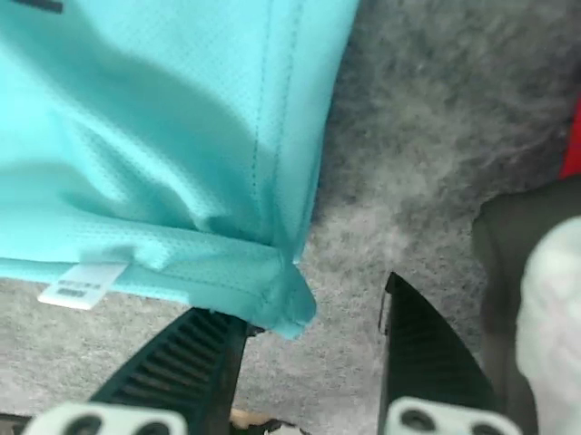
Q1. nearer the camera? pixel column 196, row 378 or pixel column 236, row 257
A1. Pixel column 196, row 378 is nearer.

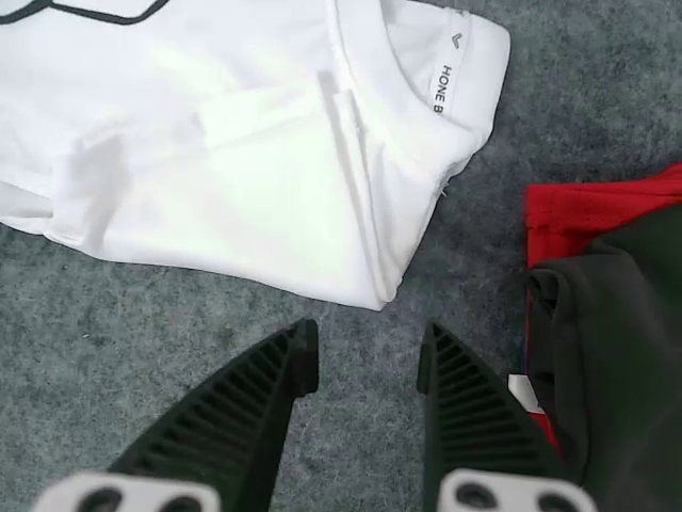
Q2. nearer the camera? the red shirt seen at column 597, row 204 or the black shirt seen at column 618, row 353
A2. The black shirt is nearer.

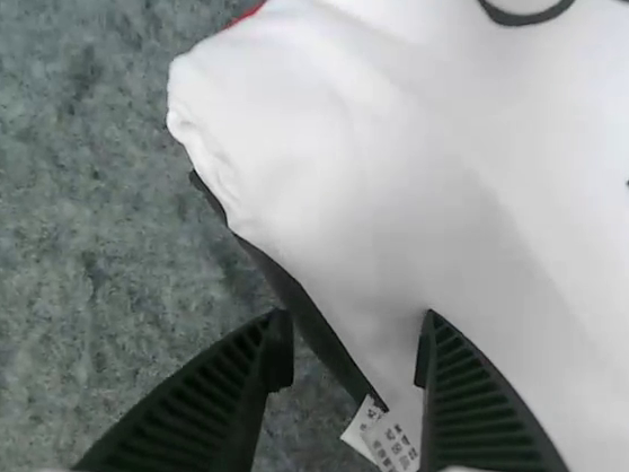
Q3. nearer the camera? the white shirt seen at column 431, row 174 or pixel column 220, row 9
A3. The white shirt seen at column 431, row 174 is nearer.

